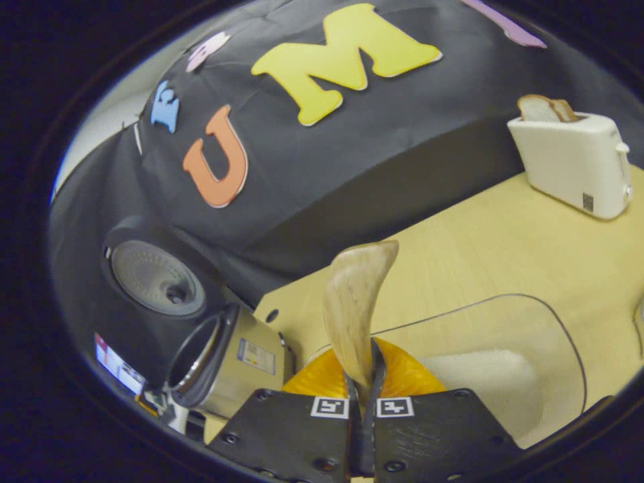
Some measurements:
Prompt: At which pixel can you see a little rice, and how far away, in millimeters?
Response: little rice not visible

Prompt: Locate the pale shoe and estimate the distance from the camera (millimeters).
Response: not in frame

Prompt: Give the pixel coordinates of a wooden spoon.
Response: (355, 302)

